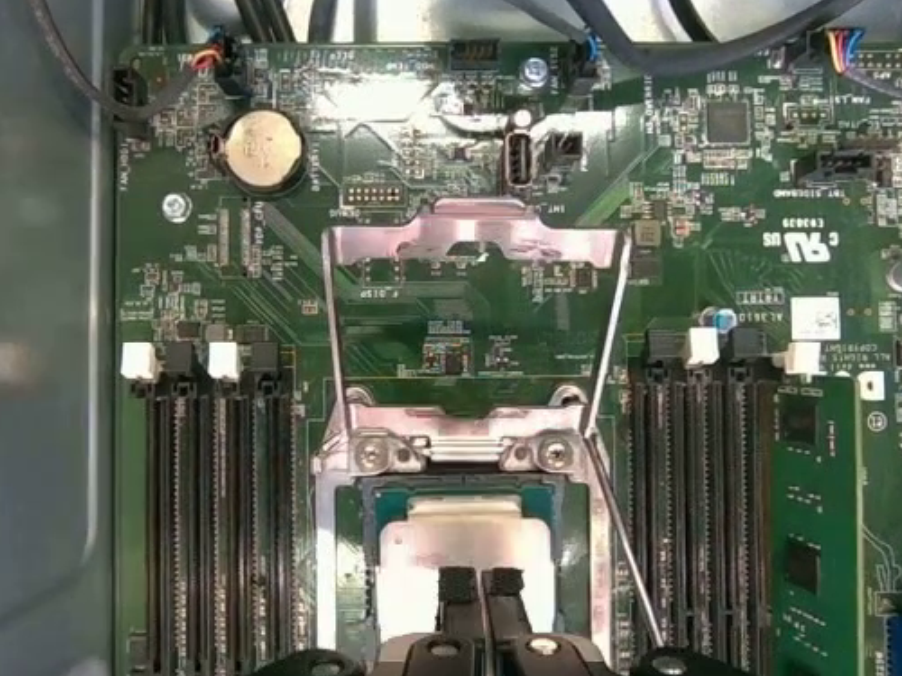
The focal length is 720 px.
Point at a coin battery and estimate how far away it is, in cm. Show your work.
Position in the image: (262, 152)
Edge pixels: (232, 119), (296, 183)
Size in the image = √((296 - 232)² + (183 - 119)²) = 91 px
Physical size ≈ 2.3 cm
Distance from the camera = focal length × physical size / size in the image = 720 × 2.3 / 91 = 18.2 cm
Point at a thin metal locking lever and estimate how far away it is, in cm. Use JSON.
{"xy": [621, 529], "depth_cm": 18.4}
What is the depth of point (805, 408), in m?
0.168
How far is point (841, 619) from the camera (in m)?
0.157
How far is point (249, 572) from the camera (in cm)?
18.2
